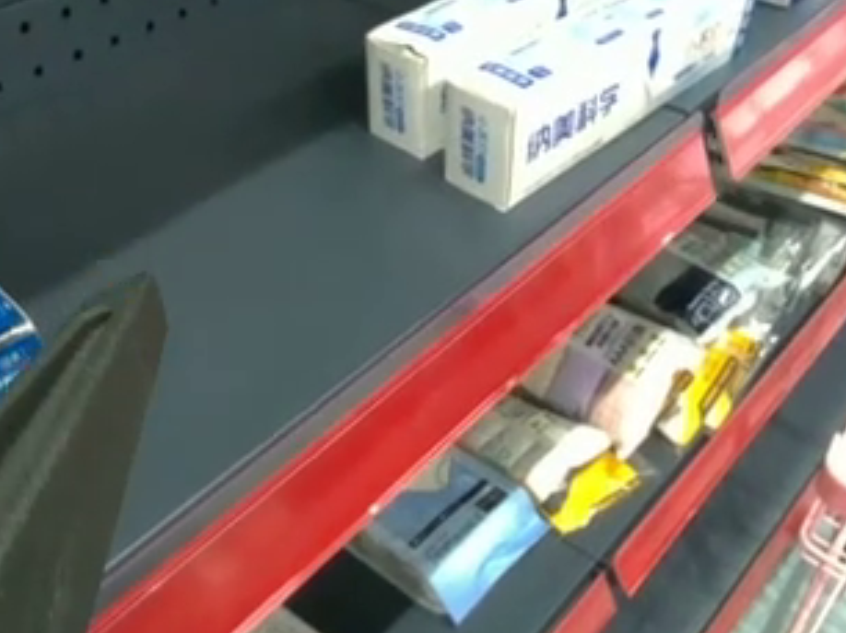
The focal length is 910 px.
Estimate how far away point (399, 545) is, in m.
0.714
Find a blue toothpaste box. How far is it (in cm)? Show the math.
Position in the image: (460, 526)
Edge pixels: (400, 589), (504, 478)
Size in the image = √((504 - 400)² + (589 - 478)²) = 152 px
Real size ≈ 12.5 cm
Distance = focal length × real size / size in the image = 910 × 12.5 / 152 = 74.8 cm
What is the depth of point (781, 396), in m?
0.927
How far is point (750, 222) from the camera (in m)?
0.998
